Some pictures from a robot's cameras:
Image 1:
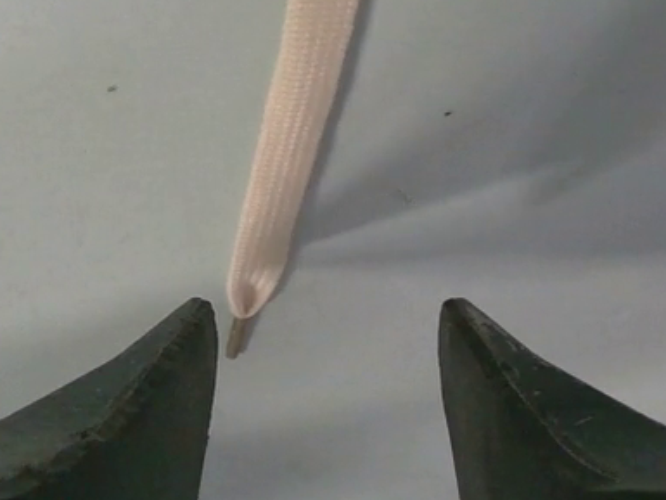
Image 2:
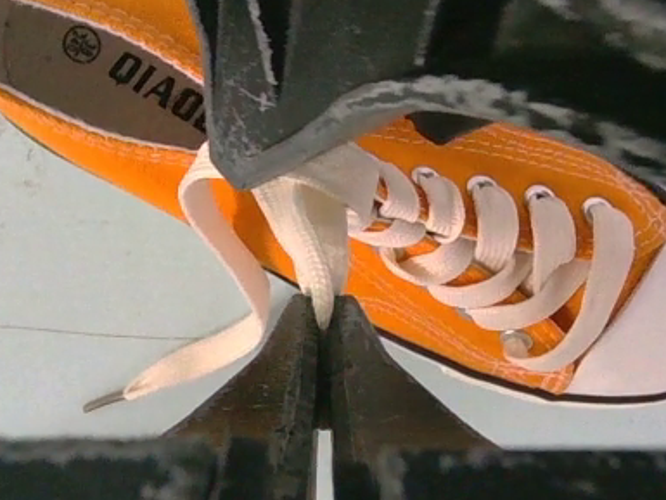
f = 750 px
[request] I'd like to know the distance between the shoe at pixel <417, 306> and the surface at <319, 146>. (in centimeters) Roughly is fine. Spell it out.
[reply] twelve centimetres
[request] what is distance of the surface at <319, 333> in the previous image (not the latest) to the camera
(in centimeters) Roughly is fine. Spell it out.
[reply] eighteen centimetres
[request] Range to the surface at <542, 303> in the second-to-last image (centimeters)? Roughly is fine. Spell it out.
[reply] seventeen centimetres
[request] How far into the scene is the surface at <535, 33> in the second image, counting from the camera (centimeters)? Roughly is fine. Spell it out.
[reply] seven centimetres
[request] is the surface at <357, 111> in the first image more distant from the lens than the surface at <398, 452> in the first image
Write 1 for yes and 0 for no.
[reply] 0
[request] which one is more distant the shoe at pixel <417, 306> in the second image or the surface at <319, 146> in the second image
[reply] the shoe at pixel <417, 306> in the second image
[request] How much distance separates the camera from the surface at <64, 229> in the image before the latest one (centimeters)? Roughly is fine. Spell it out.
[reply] sixteen centimetres
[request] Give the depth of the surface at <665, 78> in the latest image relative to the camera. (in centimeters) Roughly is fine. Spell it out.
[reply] six centimetres
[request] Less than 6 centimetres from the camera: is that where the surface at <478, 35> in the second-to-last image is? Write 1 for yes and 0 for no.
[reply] 0
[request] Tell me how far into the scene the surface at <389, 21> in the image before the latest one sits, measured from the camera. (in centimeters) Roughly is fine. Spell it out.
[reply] thirteen centimetres
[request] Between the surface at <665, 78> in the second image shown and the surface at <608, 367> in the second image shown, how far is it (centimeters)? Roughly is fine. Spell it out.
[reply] eighteen centimetres
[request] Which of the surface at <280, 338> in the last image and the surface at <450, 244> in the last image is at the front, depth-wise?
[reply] the surface at <280, 338> in the last image
